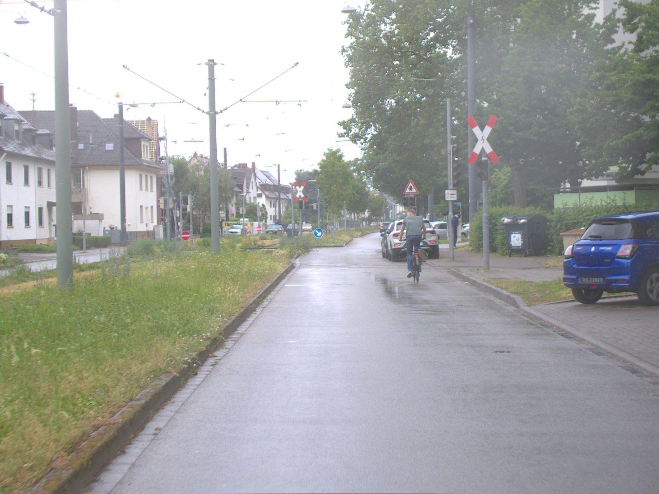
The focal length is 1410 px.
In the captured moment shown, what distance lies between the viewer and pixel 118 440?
9.01 metres

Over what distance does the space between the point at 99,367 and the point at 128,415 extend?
213 cm

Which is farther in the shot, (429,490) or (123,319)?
(123,319)

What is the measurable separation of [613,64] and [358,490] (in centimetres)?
3939

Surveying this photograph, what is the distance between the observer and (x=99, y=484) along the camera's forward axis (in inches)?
318

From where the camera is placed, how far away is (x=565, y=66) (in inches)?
2013

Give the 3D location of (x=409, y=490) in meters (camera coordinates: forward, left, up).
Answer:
(8.08, -0.46, -1.39)

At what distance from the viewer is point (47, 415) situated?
9156 mm

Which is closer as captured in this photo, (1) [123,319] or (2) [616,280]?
(1) [123,319]

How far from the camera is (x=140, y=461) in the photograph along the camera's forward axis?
884 centimetres

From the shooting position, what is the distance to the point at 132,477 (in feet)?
27.5

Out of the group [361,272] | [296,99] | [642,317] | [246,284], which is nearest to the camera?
[642,317]

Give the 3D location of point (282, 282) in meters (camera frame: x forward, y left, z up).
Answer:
(31.36, 1.04, -0.79)

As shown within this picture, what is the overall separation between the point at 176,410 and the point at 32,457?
3182mm

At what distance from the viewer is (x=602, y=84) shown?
51.0m

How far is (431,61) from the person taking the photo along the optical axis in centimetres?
7288

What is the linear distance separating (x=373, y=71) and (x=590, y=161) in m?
25.0

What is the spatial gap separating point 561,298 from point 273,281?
802 centimetres

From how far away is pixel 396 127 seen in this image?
253 ft

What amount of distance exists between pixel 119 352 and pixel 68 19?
1346 centimetres

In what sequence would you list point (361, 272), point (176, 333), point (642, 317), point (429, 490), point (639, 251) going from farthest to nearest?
point (361, 272) > point (639, 251) > point (642, 317) > point (176, 333) > point (429, 490)

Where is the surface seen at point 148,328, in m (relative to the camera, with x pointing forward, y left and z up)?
(15.07, 1.93, -0.87)

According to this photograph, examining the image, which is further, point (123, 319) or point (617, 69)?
point (617, 69)
